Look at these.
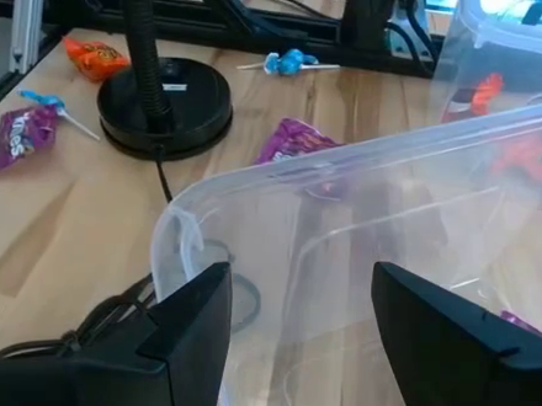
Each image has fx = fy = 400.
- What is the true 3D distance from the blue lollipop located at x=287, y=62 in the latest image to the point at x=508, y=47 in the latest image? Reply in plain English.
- I get 246 mm.
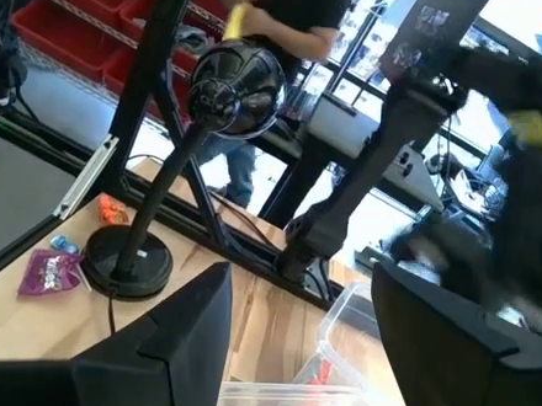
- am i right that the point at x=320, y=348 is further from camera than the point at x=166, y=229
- No
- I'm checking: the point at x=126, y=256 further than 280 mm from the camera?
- Yes
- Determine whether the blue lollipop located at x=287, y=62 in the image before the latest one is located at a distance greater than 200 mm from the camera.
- Yes
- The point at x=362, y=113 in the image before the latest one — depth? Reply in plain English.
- The point at x=362, y=113 in the image before the latest one sits about 425 mm away.
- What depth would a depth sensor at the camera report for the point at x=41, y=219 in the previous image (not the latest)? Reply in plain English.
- That's 311 mm.
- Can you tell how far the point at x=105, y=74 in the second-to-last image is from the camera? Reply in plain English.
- Around 422 mm.
